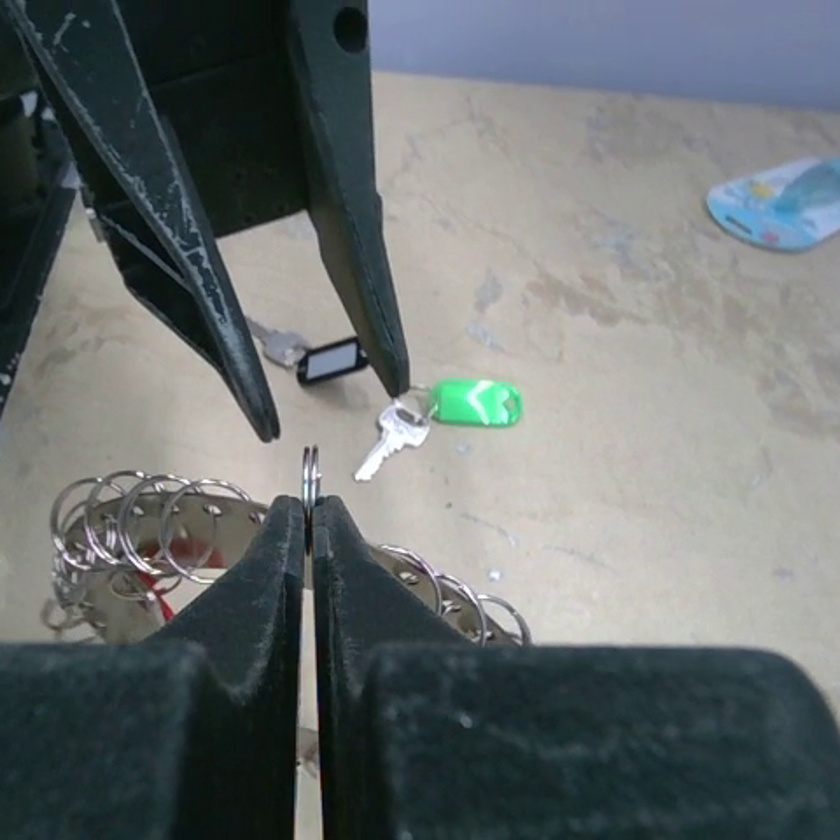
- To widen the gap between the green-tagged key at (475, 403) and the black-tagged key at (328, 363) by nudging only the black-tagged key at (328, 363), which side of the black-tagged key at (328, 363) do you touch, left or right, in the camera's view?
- right
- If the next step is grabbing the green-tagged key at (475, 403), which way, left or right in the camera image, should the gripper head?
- right
